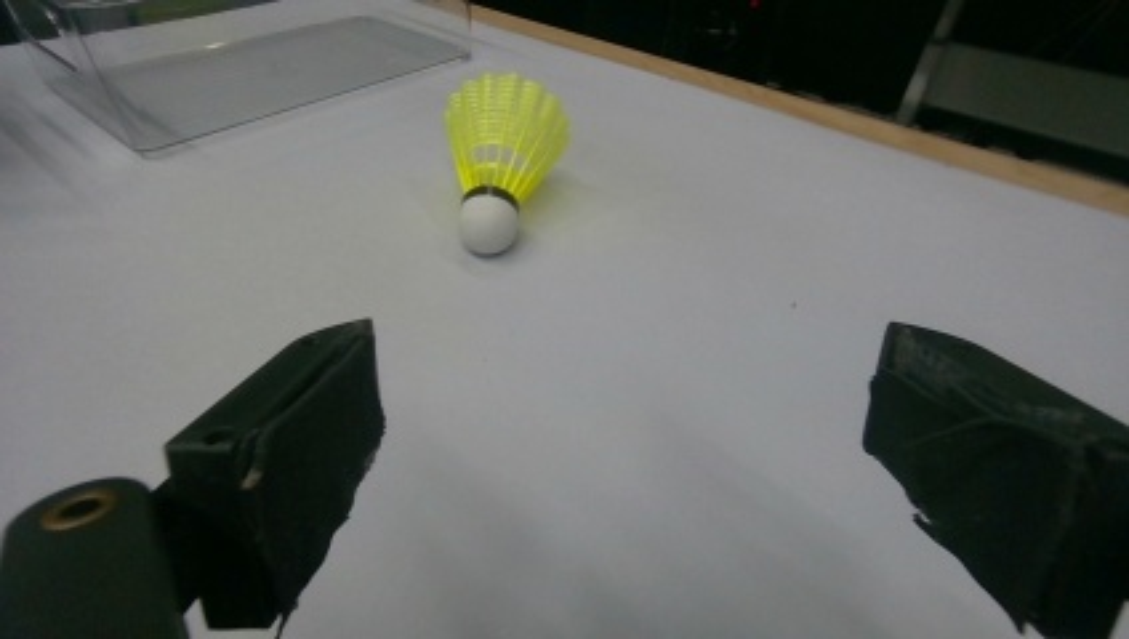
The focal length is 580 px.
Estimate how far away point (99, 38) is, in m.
0.278
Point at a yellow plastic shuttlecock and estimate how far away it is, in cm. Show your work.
Location: (507, 121)
Endpoints: (457, 169), (560, 155)
Apparent size = √((560 − 457)² + (169 − 155)²) = 104 px
True size ≈ 5.3 cm
Distance = focal length × true size / apparent size = 580 × 5.3 / 104 = 29.6 cm
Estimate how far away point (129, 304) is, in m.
0.234
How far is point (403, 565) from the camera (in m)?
0.162
